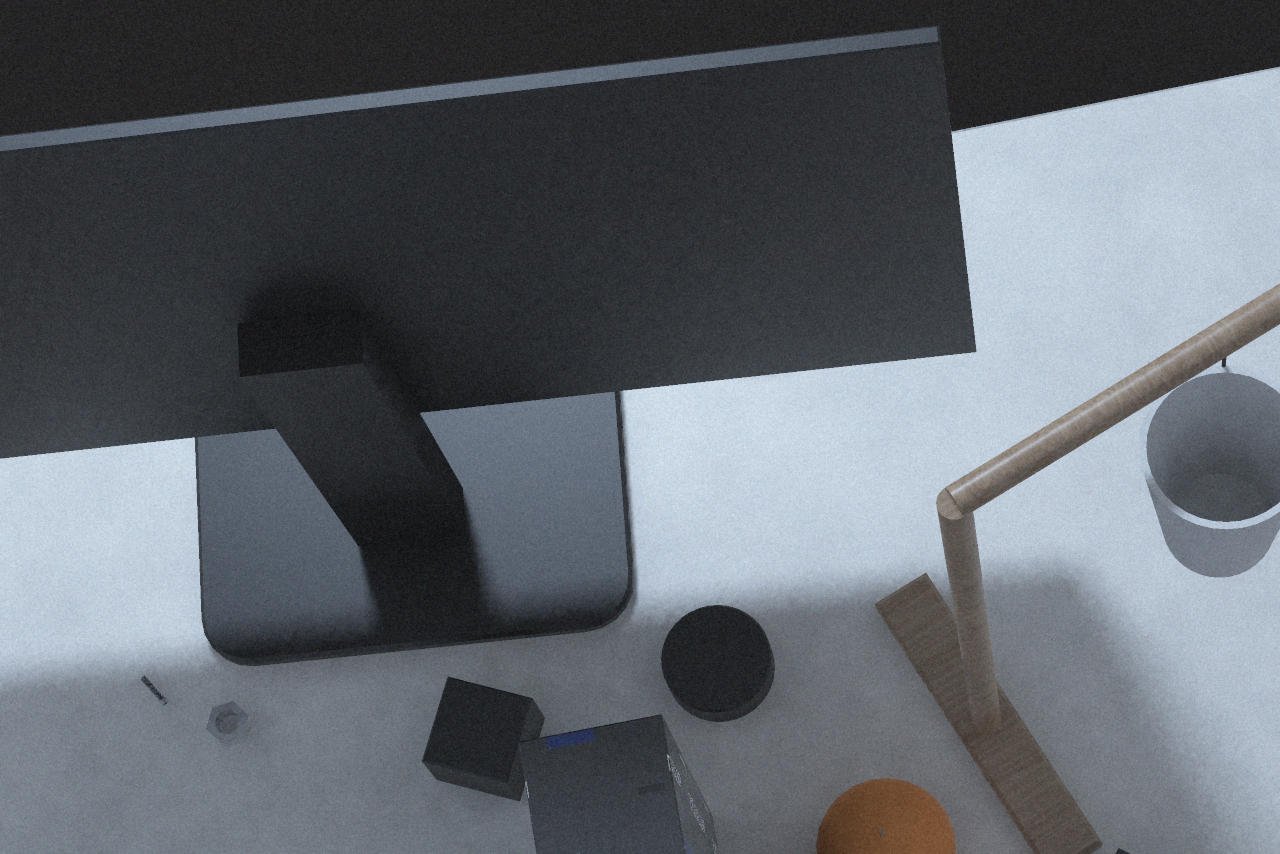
* **closer to camera (the nut seen at <218, 718> vs the cup seen at <1215, 468>):** The cup.
* **shallower of the point at <710, 152> and the block seen at <481, 738>:** The point at <710, 152>.
* **sensor-to-cylinder seen at <718, 663> distance:** 1.84 meters.
* **the point at <748, 646> vs the point at <105, 72> farther:** The point at <105, 72>.
* **real distance the point at <282, 97> to the nut seen at <218, 718>:** 0.54 meters.
* **the point at <282, 97> or the point at <53, 349> in front:** The point at <53, 349>.
